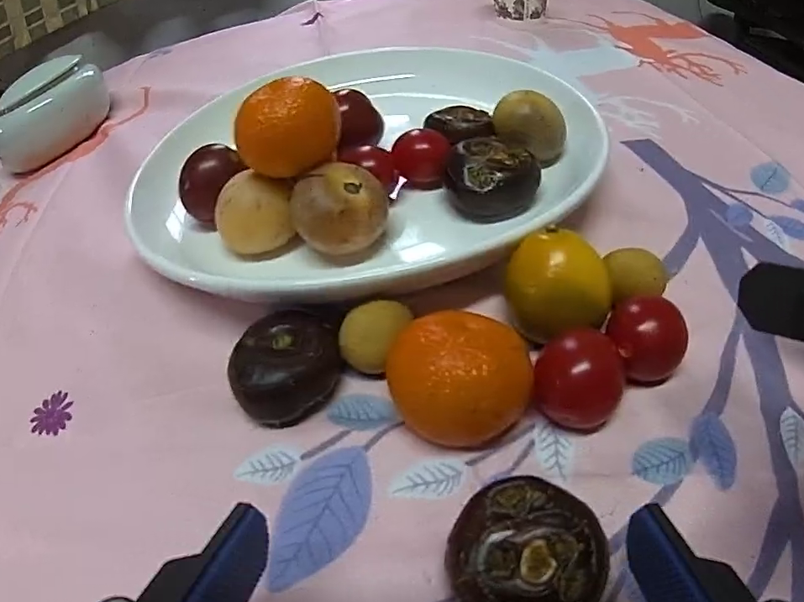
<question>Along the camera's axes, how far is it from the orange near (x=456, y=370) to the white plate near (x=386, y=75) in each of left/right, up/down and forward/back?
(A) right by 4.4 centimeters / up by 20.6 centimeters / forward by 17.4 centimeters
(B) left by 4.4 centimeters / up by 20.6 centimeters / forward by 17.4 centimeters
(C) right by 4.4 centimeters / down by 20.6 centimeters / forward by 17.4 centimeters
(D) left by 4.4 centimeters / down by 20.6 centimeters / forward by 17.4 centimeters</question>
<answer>(B)</answer>
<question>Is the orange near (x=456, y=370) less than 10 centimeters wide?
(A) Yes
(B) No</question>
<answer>(A)</answer>
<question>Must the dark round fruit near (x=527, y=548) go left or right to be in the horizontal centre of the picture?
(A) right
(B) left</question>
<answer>(B)</answer>
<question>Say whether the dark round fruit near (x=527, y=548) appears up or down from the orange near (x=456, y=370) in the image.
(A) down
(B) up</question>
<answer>(A)</answer>
